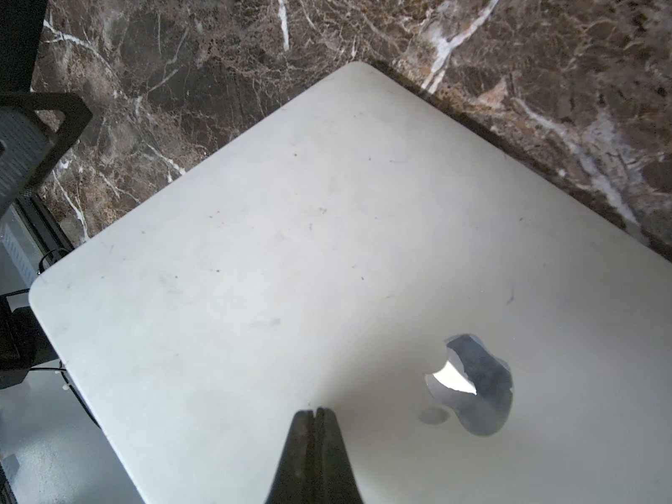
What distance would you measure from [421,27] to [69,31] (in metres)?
0.417

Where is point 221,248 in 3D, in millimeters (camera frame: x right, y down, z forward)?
(-50, -1, 118)

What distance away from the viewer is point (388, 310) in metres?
0.110

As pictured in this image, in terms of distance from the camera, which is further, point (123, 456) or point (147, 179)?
point (147, 179)

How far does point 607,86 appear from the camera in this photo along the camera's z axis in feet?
0.511

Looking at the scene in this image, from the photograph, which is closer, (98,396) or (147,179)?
(98,396)

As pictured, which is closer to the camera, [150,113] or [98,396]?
[98,396]

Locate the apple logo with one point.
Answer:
(474, 383)

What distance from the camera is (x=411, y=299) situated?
4.45 inches

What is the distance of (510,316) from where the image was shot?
0.116 meters

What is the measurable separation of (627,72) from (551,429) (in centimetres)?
16.2

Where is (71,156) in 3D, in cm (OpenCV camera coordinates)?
(-34.0, -11.4, 33.3)

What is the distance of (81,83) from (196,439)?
427mm

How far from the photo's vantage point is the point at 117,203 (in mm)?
304

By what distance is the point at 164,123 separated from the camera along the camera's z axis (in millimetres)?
269

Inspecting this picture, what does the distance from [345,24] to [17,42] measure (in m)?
0.475

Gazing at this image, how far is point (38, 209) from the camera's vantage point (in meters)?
0.374

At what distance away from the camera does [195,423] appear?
0.285 feet
